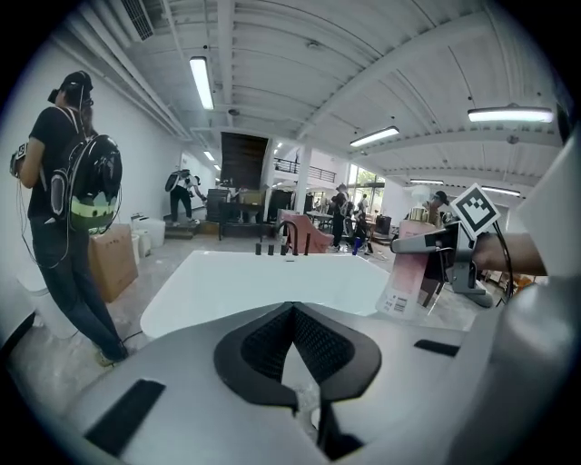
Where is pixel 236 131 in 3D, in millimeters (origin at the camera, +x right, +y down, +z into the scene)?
(-1418, -2629, 2932)

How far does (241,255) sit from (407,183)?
7052 millimetres

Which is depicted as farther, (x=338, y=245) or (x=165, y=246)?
(x=338, y=245)

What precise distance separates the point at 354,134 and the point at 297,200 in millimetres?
2313

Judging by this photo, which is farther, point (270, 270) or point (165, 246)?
point (165, 246)

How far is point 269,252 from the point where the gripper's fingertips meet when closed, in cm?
98.7

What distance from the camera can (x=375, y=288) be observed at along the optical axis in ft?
3.486

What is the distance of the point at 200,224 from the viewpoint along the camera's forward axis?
10.015ft

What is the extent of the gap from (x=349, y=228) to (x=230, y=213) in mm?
3109

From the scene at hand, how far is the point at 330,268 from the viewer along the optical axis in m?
1.227

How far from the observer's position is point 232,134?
3239 millimetres

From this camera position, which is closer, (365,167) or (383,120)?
(383,120)

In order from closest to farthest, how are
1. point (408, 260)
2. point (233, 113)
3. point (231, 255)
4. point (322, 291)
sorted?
point (408, 260) → point (231, 255) → point (322, 291) → point (233, 113)

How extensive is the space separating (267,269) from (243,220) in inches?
113.49

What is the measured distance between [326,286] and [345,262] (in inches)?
11.87

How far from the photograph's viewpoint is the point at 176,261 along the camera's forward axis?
1723 mm

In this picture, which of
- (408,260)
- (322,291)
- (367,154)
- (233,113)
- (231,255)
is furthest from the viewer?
(367,154)

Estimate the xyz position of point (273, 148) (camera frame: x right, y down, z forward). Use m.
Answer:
(-0.494, -2.364, 3.473)

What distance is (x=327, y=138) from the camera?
10.947ft

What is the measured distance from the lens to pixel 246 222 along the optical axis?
3754 millimetres

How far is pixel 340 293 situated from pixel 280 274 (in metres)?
0.672

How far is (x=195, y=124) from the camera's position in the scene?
2.524 m

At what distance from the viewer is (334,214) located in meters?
3.312

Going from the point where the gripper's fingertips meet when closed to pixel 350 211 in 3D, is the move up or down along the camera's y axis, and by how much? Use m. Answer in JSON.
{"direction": "up", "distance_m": 0.579}

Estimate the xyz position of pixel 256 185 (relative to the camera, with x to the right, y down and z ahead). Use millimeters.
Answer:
(-1283, -1731, 4811)

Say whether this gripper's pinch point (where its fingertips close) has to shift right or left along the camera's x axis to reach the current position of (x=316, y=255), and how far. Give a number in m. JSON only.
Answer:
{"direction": "right", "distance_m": 0.216}

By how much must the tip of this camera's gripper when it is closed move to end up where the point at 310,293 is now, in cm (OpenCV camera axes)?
(16.1, 50.3, 106.7)
